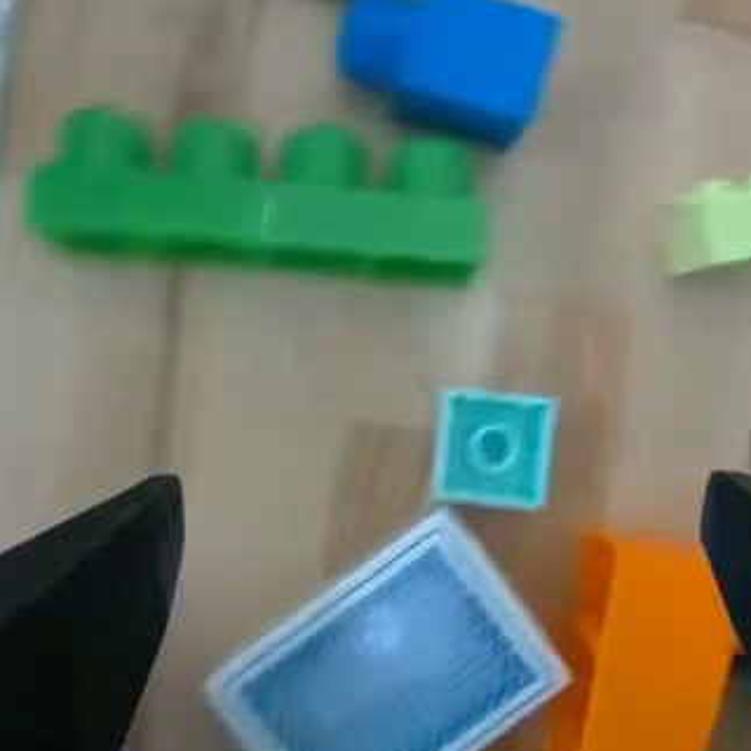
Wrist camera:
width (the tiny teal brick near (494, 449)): 3.3cm
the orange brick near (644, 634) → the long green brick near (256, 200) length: 16.1cm
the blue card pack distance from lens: 22.4cm
